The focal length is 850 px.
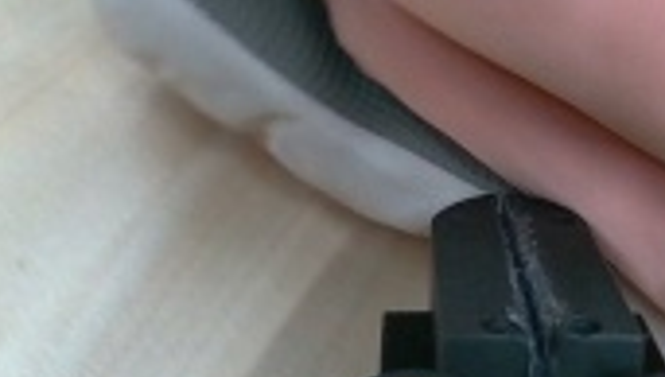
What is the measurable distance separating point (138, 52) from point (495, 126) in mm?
48

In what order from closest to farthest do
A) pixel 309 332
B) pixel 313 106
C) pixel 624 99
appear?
pixel 624 99 < pixel 313 106 < pixel 309 332

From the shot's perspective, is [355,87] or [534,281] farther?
[355,87]

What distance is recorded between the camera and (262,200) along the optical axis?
13.7cm

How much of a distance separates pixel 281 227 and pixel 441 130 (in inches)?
1.55

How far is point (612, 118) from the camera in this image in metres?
0.085

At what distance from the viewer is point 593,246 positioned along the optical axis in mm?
90

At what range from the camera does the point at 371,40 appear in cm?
10.4

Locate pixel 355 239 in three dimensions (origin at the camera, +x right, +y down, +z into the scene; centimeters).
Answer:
(0.4, 0.8, 13.4)

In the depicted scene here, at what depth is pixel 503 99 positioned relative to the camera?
0.097 meters

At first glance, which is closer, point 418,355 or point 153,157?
point 418,355

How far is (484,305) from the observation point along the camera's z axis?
0.264 ft

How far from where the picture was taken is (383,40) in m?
0.102

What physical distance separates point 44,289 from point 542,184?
0.250 ft

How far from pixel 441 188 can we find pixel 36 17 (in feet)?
0.284

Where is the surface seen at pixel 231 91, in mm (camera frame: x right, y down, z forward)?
(-12, -12, 109)

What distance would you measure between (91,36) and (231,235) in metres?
0.046

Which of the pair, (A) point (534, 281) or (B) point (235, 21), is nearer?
(A) point (534, 281)

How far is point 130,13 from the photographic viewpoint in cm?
10.8

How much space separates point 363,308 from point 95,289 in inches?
1.58

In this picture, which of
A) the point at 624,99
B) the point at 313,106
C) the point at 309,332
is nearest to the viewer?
the point at 624,99

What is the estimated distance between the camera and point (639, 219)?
0.304 ft

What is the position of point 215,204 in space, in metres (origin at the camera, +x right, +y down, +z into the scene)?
(-0.018, 0.003, 0.137)
